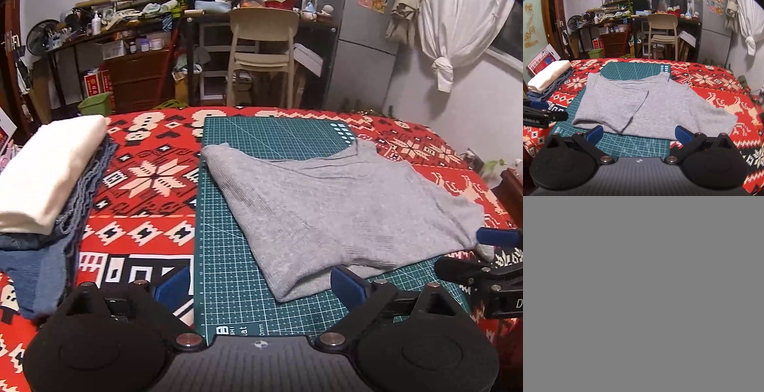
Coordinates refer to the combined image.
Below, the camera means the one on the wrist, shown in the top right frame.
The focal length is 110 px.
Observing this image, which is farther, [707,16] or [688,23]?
[688,23]

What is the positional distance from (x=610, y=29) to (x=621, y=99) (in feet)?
6.040

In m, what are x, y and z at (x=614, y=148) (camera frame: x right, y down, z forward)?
(-0.048, 0.097, 0.201)

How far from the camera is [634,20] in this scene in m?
1.294

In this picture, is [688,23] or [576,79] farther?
[688,23]

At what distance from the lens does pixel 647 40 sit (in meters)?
1.751

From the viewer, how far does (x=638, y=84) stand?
33.5cm

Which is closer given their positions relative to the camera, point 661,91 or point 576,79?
point 661,91

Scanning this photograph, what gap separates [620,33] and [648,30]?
0.481 meters

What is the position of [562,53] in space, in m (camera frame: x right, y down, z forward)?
(-1.436, -0.849, 1.618)

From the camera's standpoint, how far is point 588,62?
1.850ft

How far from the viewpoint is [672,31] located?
5.032 feet

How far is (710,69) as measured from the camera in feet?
1.421

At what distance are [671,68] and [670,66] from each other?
0.015 m

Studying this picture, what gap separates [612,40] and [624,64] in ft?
4.910

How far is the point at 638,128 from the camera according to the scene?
227 mm

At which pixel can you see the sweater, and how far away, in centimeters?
(643, 108), 26.6 centimeters

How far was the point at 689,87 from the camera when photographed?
0.315 metres
